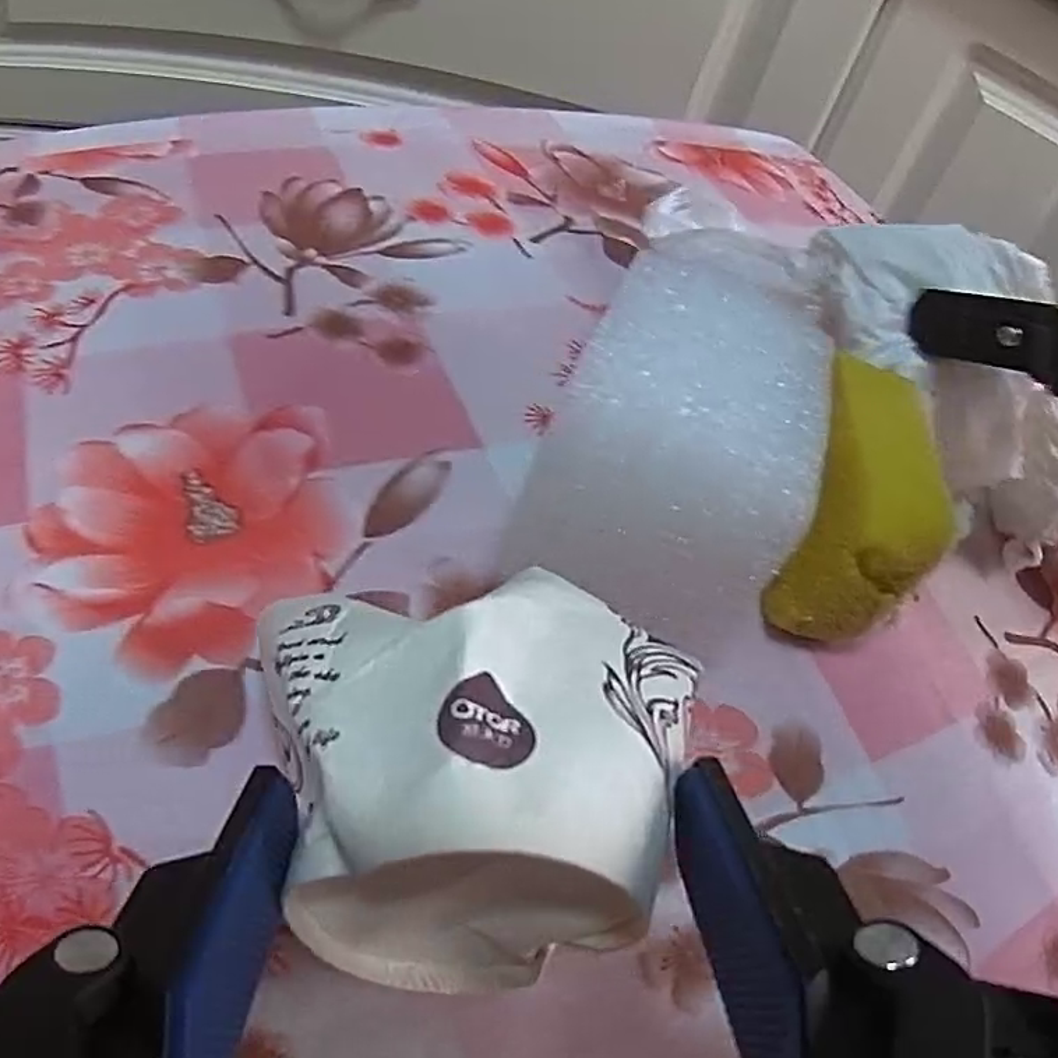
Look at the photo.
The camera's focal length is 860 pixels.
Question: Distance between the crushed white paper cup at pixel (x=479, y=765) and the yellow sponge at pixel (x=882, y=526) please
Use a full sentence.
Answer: The segment joining the crushed white paper cup at pixel (x=479, y=765) and the yellow sponge at pixel (x=882, y=526) has a length of 11.6 cm.

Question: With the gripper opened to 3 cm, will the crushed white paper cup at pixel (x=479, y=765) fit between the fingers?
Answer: no

